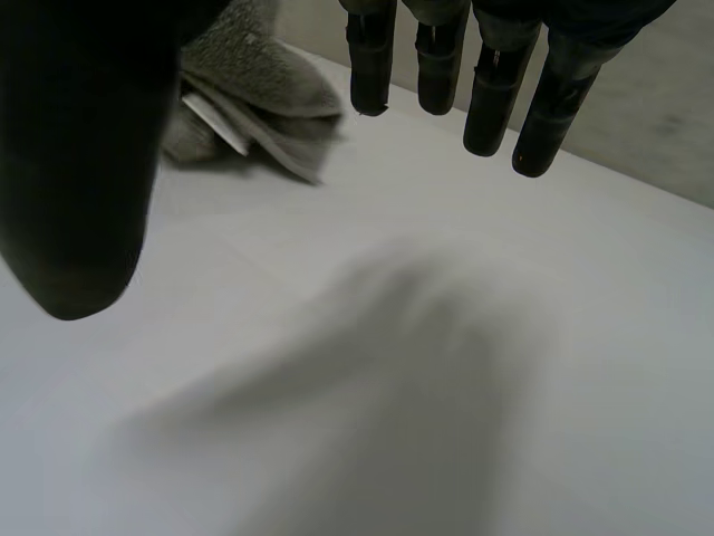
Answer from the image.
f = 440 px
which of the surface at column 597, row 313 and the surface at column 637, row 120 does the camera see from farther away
Farther: the surface at column 637, row 120
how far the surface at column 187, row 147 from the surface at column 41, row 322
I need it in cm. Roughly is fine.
Around 20 centimetres, point to point.
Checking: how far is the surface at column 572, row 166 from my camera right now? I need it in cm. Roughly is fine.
I'd estimate 54 centimetres.
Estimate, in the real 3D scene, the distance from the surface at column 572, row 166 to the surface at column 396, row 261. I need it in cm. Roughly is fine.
Roughly 34 centimetres.
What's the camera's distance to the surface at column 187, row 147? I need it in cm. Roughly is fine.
Somewhere near 39 centimetres.
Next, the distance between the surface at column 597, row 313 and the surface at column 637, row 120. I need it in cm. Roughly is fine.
I get 36 centimetres.
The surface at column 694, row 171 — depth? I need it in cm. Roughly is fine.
It's roughly 53 centimetres from the lens.
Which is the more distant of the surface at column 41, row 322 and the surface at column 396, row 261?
The surface at column 396, row 261, it's more distant.
